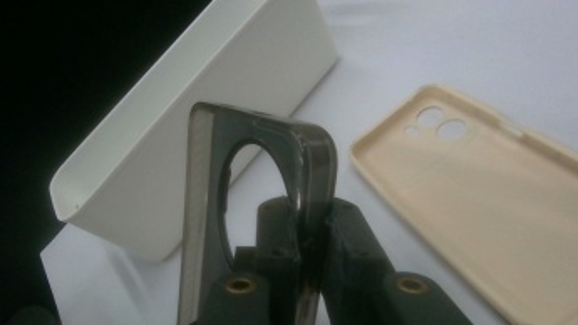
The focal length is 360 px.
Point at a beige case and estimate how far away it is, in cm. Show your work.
Position in the image: (511, 205)
Opposite edges: (450, 264), (563, 148)
Span in the image = √((563 − 450)² + (264 − 148)²) = 162 px
Real span ≈ 8.4 cm
Distance from the camera = focal length × real span ÷ span in the image = 360 × 8.4 ÷ 162 = 18.7 cm
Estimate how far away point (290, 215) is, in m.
0.09
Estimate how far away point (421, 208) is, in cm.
21.7
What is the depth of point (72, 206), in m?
0.30
